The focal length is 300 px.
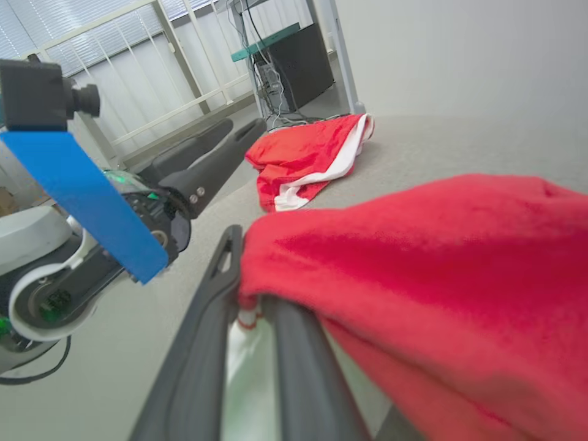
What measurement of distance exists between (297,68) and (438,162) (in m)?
1.871

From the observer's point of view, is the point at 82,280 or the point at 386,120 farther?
the point at 386,120

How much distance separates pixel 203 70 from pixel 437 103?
5.947 feet

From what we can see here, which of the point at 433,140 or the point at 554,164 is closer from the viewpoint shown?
the point at 554,164

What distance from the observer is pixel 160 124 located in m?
2.057

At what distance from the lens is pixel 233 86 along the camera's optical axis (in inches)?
84.61

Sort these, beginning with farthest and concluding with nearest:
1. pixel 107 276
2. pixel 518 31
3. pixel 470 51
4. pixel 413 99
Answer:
pixel 413 99 > pixel 470 51 > pixel 518 31 > pixel 107 276

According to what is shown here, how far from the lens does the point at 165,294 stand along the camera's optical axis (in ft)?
1.055

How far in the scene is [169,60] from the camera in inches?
77.12

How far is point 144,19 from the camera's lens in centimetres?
179.5

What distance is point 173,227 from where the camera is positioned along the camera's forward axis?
0.163m

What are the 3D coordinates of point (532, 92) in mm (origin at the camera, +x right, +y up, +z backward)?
(448, 243, -601)

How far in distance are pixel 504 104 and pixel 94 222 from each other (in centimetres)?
78.2

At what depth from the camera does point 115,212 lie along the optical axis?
4.79 inches

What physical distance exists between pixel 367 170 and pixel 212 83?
2.094 m

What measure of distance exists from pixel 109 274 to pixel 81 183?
0.189 ft

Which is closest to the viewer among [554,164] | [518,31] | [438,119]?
[554,164]

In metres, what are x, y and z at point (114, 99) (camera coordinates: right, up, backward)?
(-1.201, 0.816, -1.844)

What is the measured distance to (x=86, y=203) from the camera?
0.112 m

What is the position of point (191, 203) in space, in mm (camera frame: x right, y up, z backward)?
(-60, 10, -169)

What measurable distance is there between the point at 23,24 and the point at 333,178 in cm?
226.2

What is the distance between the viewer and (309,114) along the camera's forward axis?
1878 mm

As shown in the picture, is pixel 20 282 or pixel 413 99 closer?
pixel 20 282
